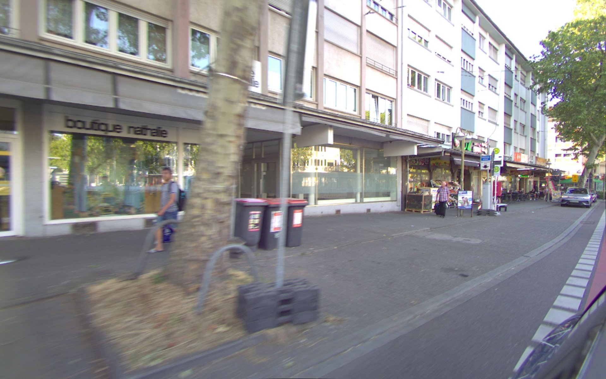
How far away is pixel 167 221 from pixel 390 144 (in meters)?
13.6

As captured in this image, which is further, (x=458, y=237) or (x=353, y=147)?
(x=353, y=147)

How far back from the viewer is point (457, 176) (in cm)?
2270

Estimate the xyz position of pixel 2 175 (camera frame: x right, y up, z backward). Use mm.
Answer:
(-6283, 211, -6634)

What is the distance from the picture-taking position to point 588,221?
576 inches

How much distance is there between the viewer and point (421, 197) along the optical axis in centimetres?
1692

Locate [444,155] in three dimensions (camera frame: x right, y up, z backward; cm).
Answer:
(766, 152, -1648)

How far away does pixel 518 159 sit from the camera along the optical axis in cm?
2550

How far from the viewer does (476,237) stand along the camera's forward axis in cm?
905

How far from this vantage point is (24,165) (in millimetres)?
6855

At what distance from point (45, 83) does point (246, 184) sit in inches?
352

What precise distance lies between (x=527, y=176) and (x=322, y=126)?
37292mm

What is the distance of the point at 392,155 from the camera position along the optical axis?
1760 centimetres

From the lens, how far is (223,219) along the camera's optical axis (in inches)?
146

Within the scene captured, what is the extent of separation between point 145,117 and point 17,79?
3403 millimetres

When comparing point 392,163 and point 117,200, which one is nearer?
point 117,200

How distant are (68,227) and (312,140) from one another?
24.8 ft

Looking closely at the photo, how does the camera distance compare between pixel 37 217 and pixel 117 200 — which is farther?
pixel 117 200

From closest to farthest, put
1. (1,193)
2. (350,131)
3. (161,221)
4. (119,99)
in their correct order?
(161,221), (119,99), (1,193), (350,131)

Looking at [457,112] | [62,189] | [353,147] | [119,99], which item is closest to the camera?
[119,99]

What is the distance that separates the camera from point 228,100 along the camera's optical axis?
11.5ft

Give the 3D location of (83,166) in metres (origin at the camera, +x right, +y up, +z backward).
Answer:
(-5.49, 0.47, -7.99)

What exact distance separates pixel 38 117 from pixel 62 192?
208 centimetres
